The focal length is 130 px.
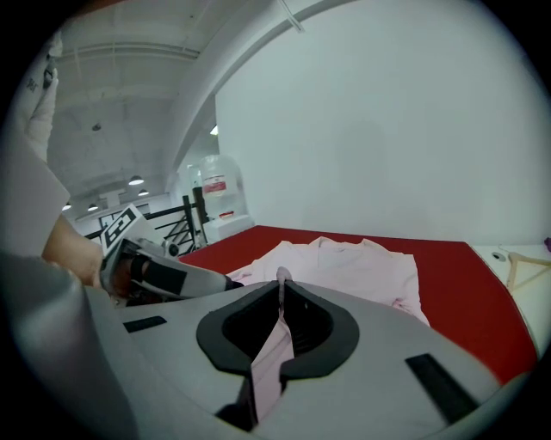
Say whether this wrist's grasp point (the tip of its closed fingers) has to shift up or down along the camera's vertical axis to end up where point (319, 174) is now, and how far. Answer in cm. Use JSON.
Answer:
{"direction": "up", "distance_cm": 26.5}

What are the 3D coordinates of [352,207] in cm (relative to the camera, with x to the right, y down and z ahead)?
(31.4, -4.9, 53.3)

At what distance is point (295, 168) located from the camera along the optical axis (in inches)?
25.81

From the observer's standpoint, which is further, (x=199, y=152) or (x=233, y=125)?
(x=199, y=152)

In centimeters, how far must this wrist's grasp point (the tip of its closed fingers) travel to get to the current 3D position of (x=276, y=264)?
30.8

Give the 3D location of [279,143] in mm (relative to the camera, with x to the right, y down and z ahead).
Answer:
(-11, -426, 673)

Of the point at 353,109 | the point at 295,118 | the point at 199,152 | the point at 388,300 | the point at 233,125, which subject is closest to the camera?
the point at 388,300

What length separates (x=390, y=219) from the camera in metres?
0.439

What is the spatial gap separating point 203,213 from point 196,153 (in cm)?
226.6

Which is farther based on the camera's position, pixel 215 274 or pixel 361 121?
pixel 361 121

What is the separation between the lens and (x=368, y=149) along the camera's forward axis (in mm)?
427

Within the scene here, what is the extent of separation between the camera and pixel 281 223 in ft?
2.671

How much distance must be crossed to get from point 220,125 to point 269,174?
789mm

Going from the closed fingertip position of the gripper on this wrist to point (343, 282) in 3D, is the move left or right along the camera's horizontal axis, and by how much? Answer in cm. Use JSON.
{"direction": "right", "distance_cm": 16.3}

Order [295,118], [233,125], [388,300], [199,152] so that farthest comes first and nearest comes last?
[199,152] → [233,125] → [295,118] → [388,300]

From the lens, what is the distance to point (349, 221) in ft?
1.817

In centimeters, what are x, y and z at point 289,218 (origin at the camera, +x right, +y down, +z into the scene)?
(5.0, 0.1, 76.7)

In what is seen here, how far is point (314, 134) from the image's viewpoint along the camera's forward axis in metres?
0.541

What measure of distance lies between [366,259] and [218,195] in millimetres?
859

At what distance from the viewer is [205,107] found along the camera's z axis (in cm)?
113.4

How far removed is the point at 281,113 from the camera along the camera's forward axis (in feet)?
1.981

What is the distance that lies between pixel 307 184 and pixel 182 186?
426.3 centimetres

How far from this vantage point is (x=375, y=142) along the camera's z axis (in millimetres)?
398

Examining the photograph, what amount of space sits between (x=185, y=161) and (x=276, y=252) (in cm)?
400.5

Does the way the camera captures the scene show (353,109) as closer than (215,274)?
No

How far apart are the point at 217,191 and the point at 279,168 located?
428 millimetres

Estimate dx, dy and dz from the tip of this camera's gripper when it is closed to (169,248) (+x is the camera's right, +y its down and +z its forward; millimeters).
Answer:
(-142, -13, 33)
